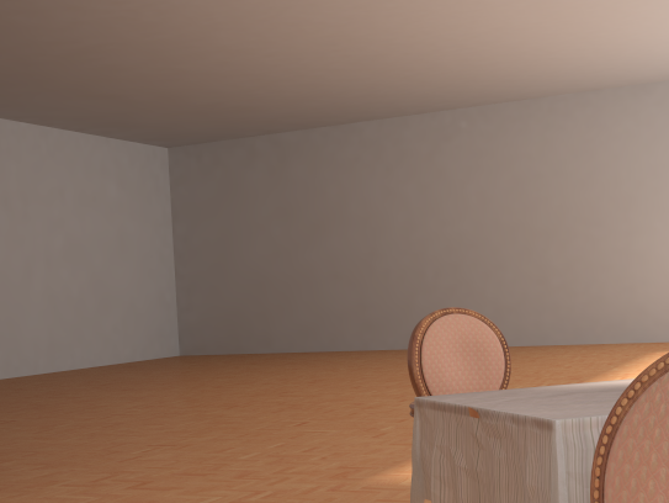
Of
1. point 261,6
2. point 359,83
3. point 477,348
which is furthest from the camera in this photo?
point 359,83

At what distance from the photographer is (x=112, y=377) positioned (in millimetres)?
15295

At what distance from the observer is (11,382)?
15301 millimetres

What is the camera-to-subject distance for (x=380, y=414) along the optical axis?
352 inches

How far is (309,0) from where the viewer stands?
11366 mm

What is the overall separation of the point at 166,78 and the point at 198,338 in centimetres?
727

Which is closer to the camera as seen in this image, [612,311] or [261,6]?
[261,6]

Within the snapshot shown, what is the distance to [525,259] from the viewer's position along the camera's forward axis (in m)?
18.2

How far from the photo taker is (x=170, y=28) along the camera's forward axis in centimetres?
1209

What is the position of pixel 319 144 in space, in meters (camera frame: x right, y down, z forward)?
(-0.28, -1.89, 19.75)

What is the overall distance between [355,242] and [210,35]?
753cm

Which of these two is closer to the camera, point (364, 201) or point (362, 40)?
point (362, 40)

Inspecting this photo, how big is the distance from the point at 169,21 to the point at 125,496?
285 inches

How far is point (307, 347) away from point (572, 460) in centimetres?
1730

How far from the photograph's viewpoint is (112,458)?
7.08 metres

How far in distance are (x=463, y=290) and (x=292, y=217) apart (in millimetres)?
3467

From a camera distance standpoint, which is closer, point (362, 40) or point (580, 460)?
point (580, 460)

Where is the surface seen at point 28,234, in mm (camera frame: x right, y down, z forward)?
(-4845, -272, 17123)

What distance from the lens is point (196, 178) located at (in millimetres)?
20805

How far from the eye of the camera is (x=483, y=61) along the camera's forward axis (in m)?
15.0

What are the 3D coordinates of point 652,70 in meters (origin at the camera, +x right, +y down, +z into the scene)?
(4.59, -2.59, 16.51)

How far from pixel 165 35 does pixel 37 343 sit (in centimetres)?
675

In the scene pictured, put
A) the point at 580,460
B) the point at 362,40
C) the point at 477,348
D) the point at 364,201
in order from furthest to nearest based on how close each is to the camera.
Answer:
1. the point at 364,201
2. the point at 362,40
3. the point at 477,348
4. the point at 580,460
